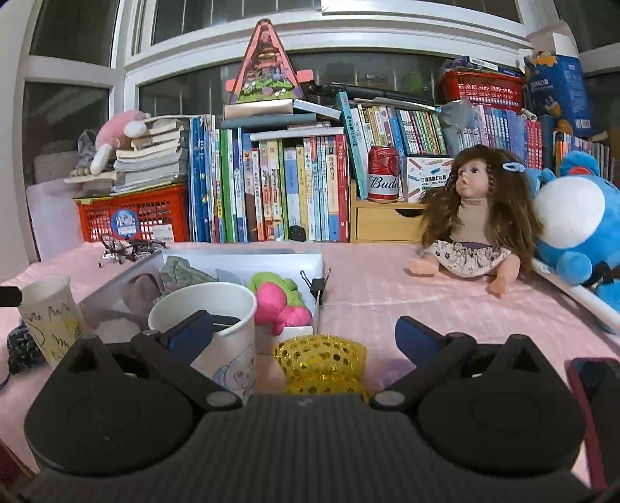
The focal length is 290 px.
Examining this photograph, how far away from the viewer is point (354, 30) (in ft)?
2.03

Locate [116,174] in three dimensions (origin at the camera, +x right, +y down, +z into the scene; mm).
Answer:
(-440, -167, 552)

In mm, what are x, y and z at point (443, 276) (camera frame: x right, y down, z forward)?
(210, 46, 407)

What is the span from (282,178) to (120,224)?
437 millimetres

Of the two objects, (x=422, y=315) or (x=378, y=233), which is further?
(x=378, y=233)

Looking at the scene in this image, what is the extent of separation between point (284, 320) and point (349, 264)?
0.25 metres

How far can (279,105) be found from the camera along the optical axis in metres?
0.58

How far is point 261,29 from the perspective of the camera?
1.846ft

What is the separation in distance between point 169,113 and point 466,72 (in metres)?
0.93

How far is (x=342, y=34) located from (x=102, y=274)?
820 mm

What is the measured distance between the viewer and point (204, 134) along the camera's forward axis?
0.57 metres

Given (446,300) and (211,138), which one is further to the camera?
(211,138)

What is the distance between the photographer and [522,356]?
2.66 inches

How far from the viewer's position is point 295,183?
2.065 ft

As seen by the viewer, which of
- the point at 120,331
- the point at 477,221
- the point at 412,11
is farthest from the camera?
the point at 412,11

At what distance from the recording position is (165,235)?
24.49 inches

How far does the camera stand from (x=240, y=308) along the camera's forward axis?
20.4 centimetres

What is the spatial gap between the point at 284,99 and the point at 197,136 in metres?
0.21

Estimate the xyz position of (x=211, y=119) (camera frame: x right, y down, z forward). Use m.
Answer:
(-0.204, -0.276, 0.561)

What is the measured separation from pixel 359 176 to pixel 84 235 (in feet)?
2.51

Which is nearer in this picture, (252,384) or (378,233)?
(252,384)

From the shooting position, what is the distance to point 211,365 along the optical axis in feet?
0.52

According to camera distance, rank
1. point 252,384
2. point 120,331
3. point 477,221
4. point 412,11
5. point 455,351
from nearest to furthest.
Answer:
1. point 455,351
2. point 252,384
3. point 120,331
4. point 477,221
5. point 412,11
